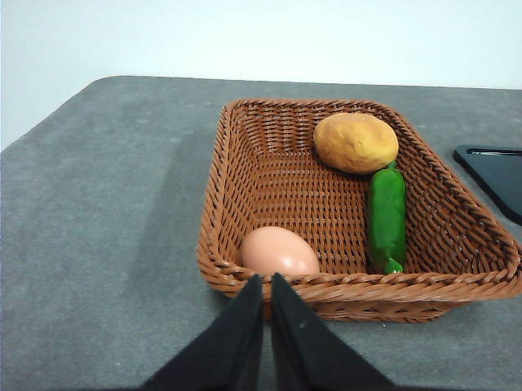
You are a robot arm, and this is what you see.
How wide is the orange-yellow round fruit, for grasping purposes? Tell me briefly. 0.082m
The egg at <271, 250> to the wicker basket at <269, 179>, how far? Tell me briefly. Looks like 0.159m.
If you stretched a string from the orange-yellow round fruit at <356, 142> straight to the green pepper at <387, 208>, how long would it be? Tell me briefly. That's roughly 0.079m.
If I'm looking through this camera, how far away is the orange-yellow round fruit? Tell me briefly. Close to 0.350m.
